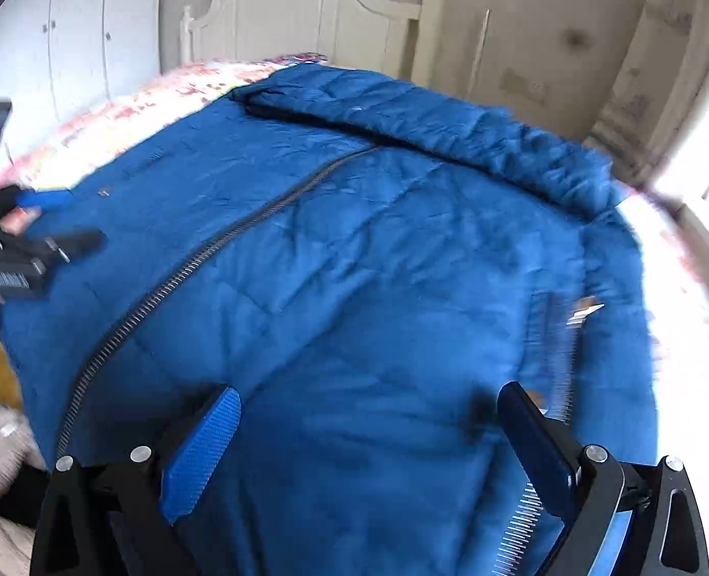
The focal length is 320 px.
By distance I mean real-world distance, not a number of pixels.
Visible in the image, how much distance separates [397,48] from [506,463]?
4.261 ft

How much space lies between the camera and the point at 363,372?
0.116 m

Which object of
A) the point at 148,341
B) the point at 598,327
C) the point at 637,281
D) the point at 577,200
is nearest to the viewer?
the point at 148,341

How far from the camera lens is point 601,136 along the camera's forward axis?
23.63 inches

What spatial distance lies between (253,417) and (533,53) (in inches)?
49.86

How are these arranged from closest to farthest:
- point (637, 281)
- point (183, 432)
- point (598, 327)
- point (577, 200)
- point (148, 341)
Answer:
point (183, 432) → point (148, 341) → point (598, 327) → point (637, 281) → point (577, 200)

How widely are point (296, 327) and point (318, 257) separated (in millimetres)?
43

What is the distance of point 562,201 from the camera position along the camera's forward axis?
8.21 inches

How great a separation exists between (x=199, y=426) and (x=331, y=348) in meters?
0.061

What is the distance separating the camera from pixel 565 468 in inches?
2.19

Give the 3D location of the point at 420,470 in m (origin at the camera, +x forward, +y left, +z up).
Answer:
(0.092, -0.022, -0.062)

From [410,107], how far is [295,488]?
0.337 meters

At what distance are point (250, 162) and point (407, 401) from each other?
214mm

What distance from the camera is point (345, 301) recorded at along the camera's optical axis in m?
0.140

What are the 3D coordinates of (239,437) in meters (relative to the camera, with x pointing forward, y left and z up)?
(0.097, 0.041, -0.052)

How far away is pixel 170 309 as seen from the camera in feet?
0.416

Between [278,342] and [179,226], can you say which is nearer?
[278,342]

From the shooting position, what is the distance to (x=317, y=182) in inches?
8.35

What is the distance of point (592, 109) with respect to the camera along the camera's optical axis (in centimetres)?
74.2

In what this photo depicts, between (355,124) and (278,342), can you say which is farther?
(355,124)

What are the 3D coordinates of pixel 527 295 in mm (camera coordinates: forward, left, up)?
(153, -94, -3)

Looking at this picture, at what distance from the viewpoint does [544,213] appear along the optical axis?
0.206m

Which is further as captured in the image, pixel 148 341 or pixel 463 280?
pixel 463 280
